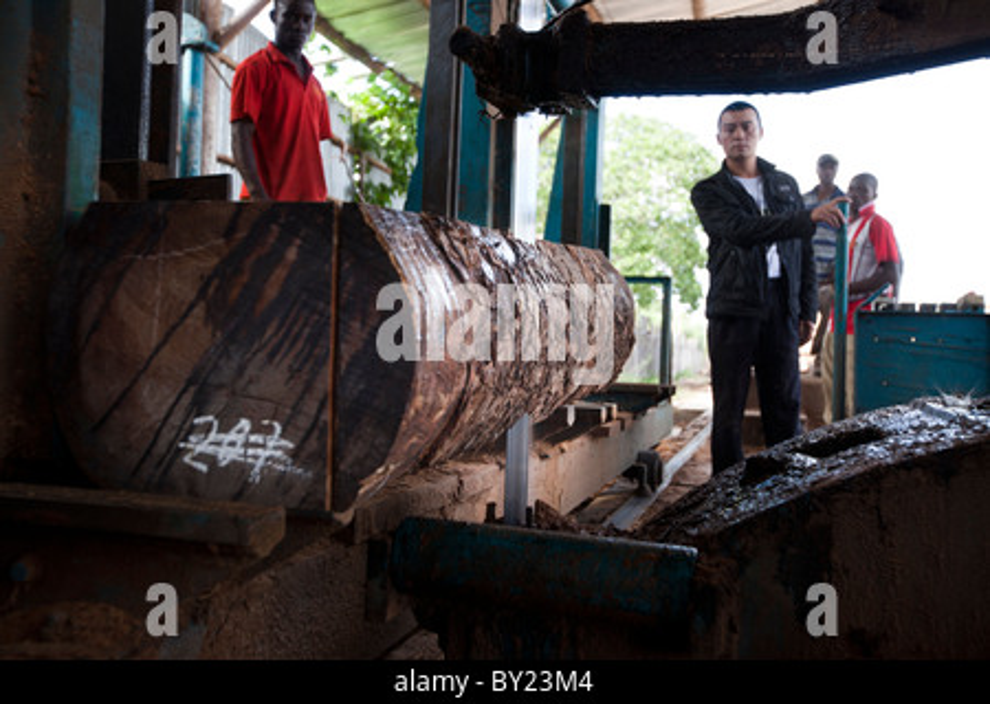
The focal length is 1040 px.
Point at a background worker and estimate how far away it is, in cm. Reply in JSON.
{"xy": [757, 287], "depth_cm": 448.5}
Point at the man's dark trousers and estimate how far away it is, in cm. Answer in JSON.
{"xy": [771, 375], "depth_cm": 463.2}
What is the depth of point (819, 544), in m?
2.584
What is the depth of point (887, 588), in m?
2.563
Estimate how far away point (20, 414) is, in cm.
254.4
